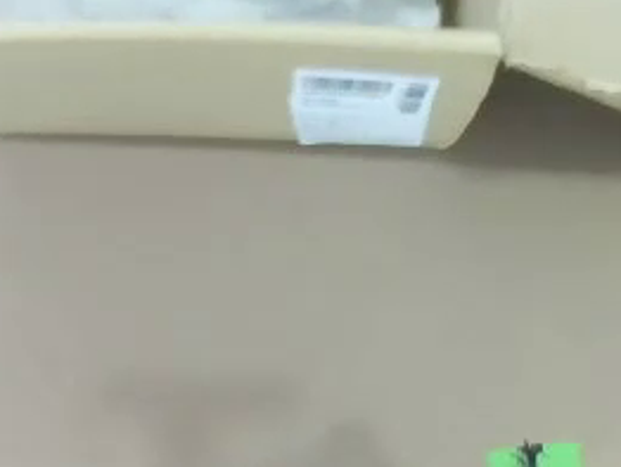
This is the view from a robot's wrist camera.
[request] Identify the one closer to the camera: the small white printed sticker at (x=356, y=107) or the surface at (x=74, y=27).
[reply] surface at (x=74, y=27)
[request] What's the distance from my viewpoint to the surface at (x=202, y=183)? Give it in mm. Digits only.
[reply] 376
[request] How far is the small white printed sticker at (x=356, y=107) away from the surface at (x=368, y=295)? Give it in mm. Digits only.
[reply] 93
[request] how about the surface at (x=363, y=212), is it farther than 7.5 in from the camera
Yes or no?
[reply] Yes.
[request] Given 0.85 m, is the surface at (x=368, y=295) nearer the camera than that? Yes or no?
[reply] Yes.
